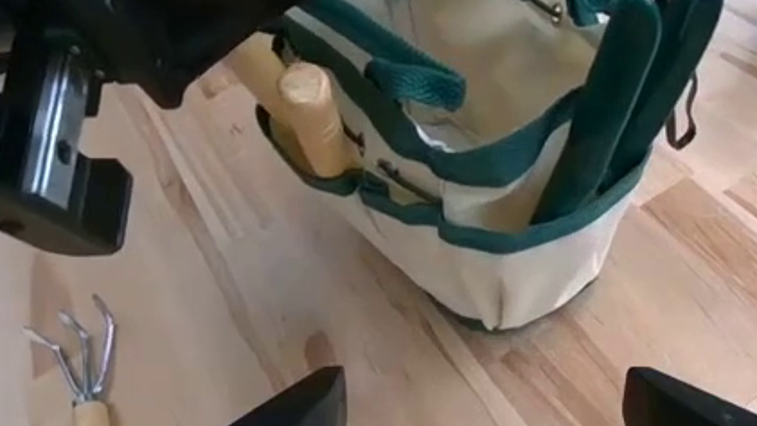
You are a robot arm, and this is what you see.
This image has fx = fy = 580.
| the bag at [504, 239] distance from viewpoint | 8.5 inches. |
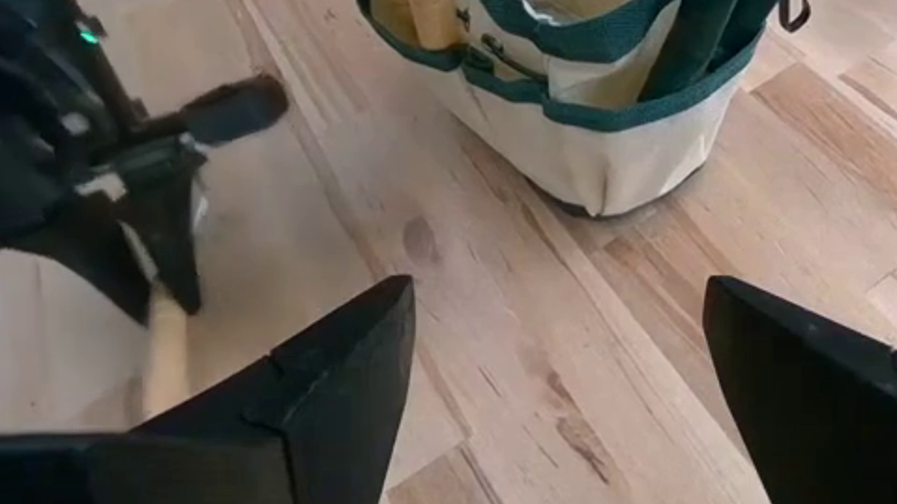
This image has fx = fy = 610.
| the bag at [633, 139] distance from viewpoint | 9.2 inches. |
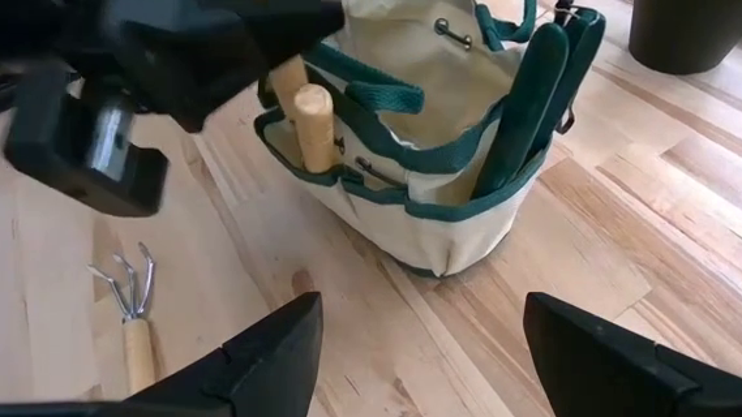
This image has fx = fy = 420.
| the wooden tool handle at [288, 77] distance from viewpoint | 7.7 inches. |
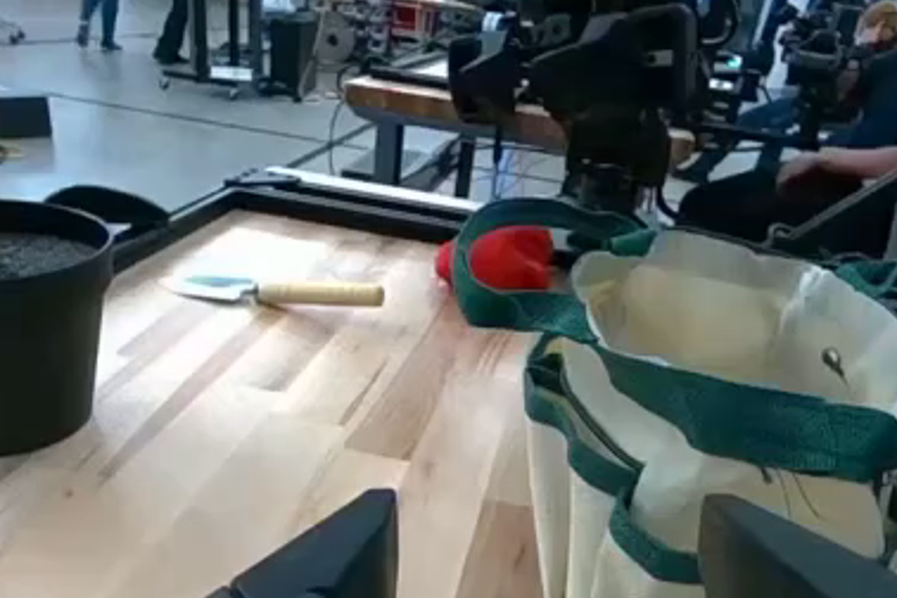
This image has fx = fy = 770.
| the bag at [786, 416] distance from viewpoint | 7.6 inches. |
